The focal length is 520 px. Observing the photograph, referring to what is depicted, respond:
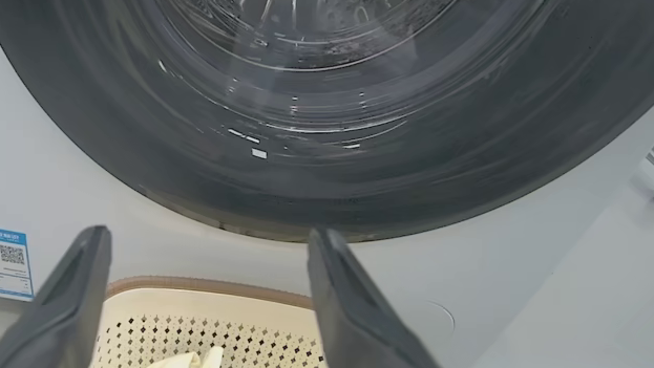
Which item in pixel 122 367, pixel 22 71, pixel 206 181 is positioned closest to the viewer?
pixel 22 71

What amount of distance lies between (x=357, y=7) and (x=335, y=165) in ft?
0.41

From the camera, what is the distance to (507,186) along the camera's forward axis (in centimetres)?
41.4

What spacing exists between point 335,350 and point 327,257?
16 mm

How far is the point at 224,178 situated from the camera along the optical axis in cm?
40.1

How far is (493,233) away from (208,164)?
26.5cm

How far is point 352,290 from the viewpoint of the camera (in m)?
0.09

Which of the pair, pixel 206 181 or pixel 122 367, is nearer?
pixel 206 181

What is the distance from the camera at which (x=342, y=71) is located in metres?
0.43

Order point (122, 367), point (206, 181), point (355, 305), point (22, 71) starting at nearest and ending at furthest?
1. point (355, 305)
2. point (22, 71)
3. point (206, 181)
4. point (122, 367)

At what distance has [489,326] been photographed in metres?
0.59

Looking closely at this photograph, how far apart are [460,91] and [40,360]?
0.37m

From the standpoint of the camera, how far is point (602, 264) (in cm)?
93.6

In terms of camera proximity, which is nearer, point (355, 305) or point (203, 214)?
point (355, 305)

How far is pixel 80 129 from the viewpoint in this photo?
1.179 ft

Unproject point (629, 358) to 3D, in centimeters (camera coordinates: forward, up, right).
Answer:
(78.0, -22.9, 38.8)

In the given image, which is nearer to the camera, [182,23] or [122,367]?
[182,23]

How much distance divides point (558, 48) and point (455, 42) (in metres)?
0.07

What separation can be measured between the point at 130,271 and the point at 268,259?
14.0cm

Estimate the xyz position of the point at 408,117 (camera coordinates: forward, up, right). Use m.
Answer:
(0.411, 0.049, 0.059)

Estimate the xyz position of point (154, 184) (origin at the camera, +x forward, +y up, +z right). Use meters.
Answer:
(0.394, -0.001, -0.135)

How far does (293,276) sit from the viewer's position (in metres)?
0.52

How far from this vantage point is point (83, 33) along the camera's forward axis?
32.6 cm
